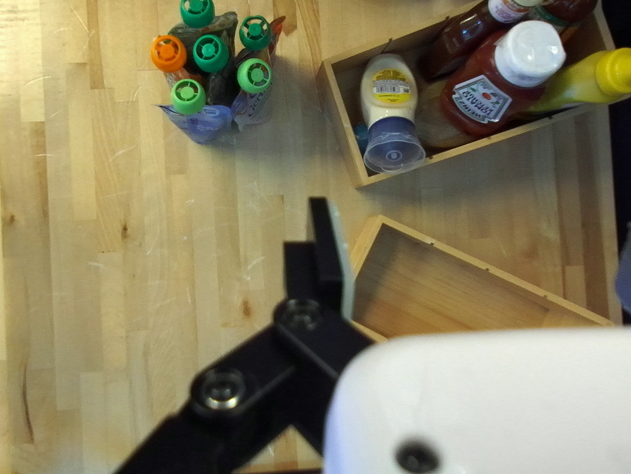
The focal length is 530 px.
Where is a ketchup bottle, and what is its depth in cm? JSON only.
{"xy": [492, 90], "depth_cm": 50.0}
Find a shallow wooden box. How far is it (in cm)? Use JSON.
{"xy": [431, 291], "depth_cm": 63.4}
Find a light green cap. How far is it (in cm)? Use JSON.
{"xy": [188, 93], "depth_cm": 48.8}
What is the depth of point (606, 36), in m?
0.528
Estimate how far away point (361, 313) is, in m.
0.630
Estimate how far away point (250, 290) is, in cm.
63.4
